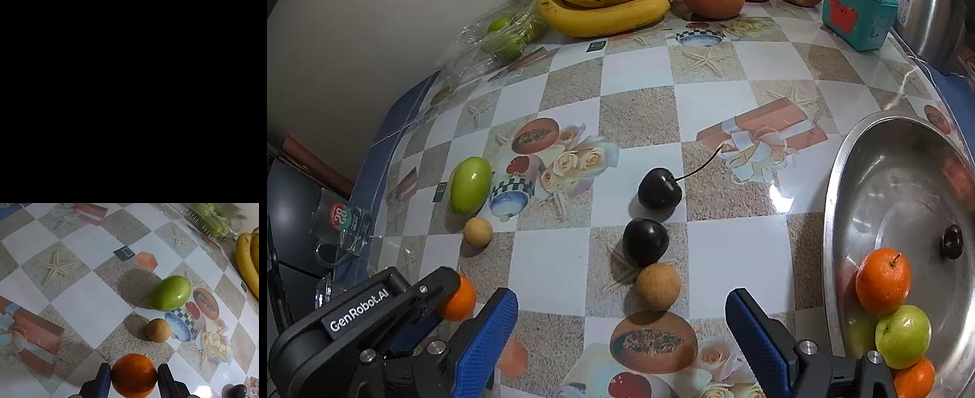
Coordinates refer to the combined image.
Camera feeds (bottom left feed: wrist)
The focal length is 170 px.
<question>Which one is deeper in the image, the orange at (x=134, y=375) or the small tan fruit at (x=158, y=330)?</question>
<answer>small tan fruit</answer>
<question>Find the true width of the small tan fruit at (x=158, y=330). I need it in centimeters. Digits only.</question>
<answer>2.5</answer>
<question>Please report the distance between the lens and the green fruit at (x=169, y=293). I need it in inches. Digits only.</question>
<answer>6.4</answer>
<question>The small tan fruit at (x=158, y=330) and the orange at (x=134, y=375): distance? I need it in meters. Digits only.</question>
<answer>0.061</answer>
